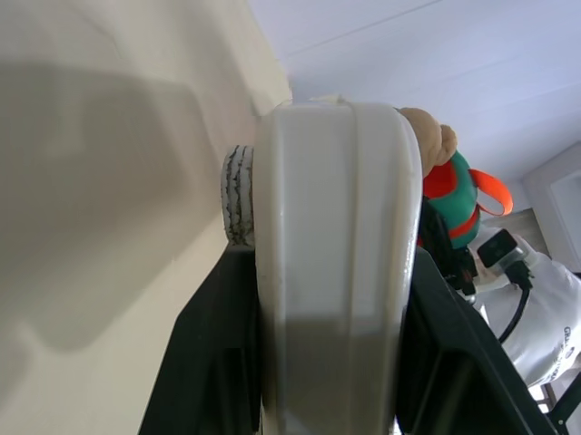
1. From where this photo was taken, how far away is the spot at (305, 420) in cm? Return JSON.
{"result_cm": 6.7}
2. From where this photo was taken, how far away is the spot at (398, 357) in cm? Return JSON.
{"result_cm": 6.4}
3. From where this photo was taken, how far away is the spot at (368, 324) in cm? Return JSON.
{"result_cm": 6.3}
